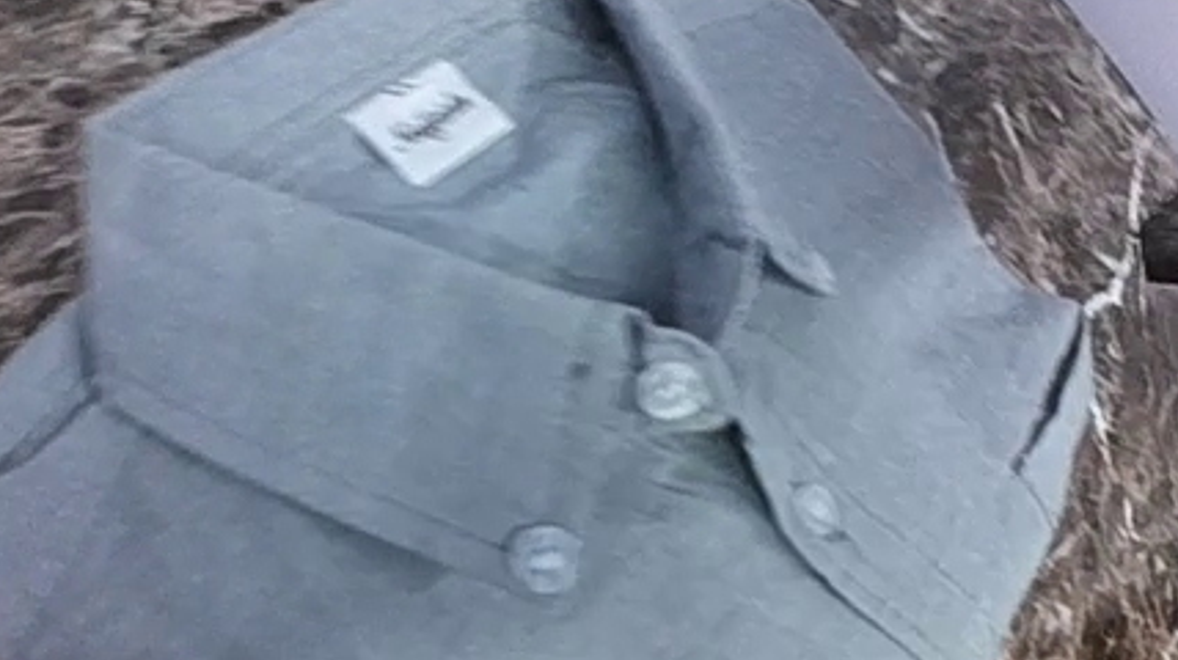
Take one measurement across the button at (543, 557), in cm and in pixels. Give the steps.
Physical size: about 1.2 cm
Edge pixels: (543, 526), (543, 595)
Apparent size = 595 - 526 = 69 px
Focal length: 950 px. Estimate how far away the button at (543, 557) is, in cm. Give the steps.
Depth = focal length * physical size / apparent size = 950 * 1.2 / 69 = 16.5 cm
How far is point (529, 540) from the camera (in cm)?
16.3
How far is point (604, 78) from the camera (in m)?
0.220
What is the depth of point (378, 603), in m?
0.162
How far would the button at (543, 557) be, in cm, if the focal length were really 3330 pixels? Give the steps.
Depth = focal length * physical size / apparent size = 3330 * 1.2 / 69 = 57.9 cm
